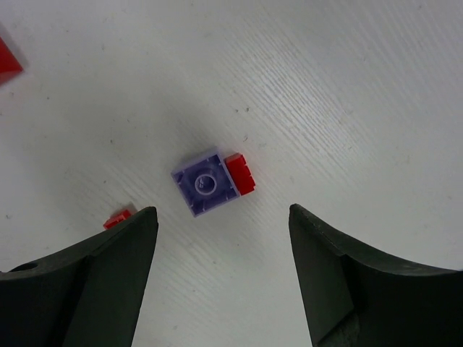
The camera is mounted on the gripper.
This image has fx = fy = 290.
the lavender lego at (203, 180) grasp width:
31 millimetres.
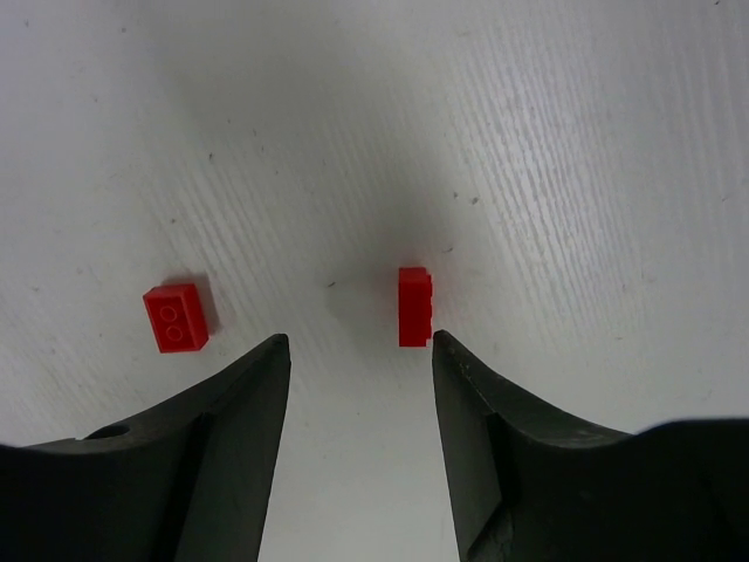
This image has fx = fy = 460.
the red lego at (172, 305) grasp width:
18 millimetres.
